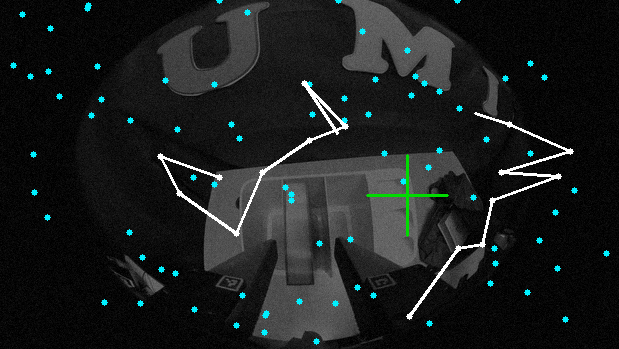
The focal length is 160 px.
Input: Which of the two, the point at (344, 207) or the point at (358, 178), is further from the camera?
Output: The point at (344, 207) is farther.
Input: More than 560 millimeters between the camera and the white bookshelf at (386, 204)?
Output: no
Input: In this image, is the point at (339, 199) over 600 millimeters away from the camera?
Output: no
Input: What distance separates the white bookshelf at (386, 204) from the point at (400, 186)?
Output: ~53 millimeters
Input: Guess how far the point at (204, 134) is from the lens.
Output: Maybe 351 millimeters.
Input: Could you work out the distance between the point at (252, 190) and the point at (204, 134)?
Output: My estimate is 271 millimeters.
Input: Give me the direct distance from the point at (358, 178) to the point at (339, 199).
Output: 115 millimeters
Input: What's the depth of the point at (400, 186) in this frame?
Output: About 260 millimeters.
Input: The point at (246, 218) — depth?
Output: Roughly 249 millimeters from the viewpoint.
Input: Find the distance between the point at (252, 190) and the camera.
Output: It's 272 millimeters away.
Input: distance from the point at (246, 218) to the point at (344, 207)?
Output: Straight line: 263 millimeters.
